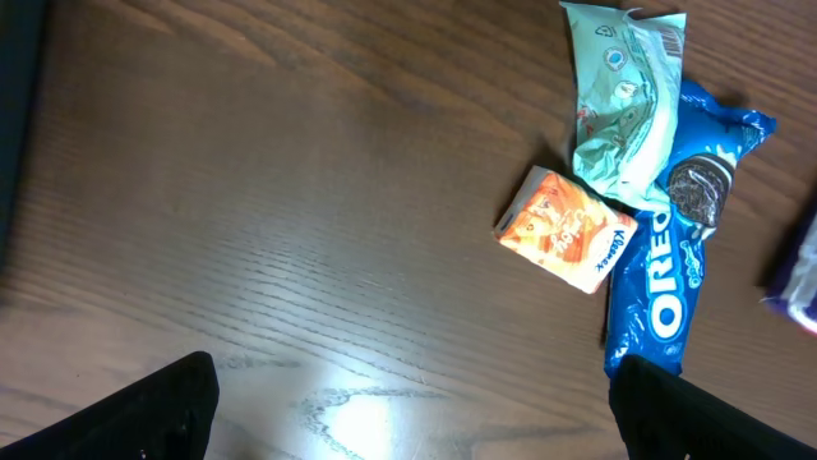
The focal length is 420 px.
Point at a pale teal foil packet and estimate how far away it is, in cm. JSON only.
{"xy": [628, 50], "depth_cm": 22.8}
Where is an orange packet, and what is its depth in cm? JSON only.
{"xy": [559, 228], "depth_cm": 24.8}
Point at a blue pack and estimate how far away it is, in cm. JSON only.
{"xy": [659, 270], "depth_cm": 26.1}
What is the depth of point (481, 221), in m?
0.27
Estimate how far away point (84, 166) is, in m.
0.25
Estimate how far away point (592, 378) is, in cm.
30.0
